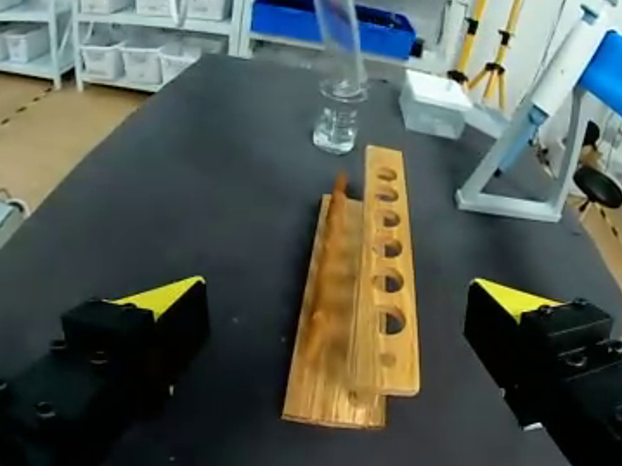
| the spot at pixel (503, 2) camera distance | 1.76m |
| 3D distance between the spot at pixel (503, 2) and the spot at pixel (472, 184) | 2.18m |
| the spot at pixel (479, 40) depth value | 1.96m |
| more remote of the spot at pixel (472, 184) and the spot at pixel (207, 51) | The spot at pixel (207, 51) |
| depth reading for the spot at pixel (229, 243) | 0.34m |
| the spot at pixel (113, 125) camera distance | 1.79m |
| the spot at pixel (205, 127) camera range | 0.49m |
